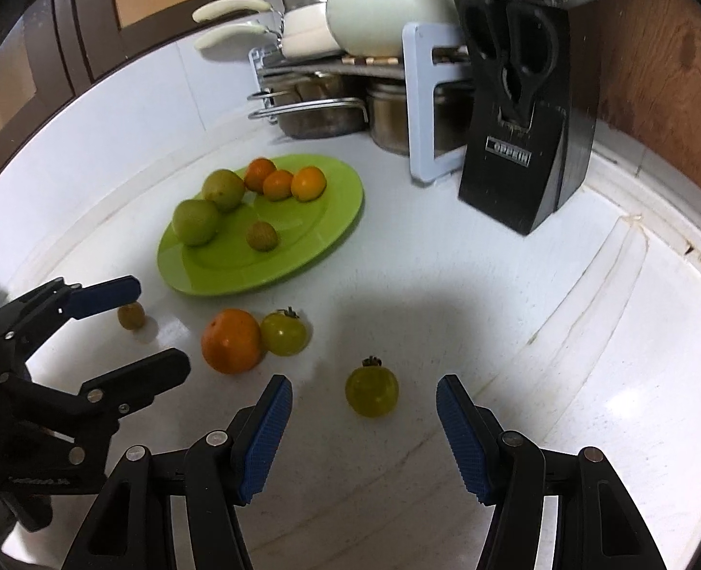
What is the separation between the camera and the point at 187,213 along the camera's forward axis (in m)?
0.248

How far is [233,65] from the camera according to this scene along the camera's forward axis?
0.409 metres

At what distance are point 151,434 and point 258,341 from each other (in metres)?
0.113

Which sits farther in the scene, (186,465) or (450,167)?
(450,167)

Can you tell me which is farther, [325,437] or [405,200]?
[405,200]

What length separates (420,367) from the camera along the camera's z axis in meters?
0.170

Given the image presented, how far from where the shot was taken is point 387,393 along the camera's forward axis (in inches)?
5.58

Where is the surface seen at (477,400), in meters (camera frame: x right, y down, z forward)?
(0.072, 0.066, 0.150)

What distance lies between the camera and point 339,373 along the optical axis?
6.89 inches

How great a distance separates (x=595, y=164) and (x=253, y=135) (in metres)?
0.560

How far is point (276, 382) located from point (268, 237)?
15.8 centimetres

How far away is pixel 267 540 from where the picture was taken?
0.366ft

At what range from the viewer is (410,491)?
4.87 inches

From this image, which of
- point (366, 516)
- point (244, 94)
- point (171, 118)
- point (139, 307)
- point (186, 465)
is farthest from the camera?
point (244, 94)

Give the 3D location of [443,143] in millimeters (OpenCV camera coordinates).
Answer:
(94, -147, 271)

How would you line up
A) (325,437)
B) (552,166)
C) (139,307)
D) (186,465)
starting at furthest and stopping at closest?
(139,307), (552,166), (325,437), (186,465)

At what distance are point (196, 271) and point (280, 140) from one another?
1.033ft

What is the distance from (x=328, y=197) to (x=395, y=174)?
9.0 cm

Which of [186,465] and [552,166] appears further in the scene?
[552,166]

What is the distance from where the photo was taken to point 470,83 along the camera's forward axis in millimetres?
233

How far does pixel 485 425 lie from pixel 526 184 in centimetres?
20.1

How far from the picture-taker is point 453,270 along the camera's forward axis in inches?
8.47

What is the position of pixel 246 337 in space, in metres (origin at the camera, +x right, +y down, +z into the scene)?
(-0.062, 0.031, 0.167)
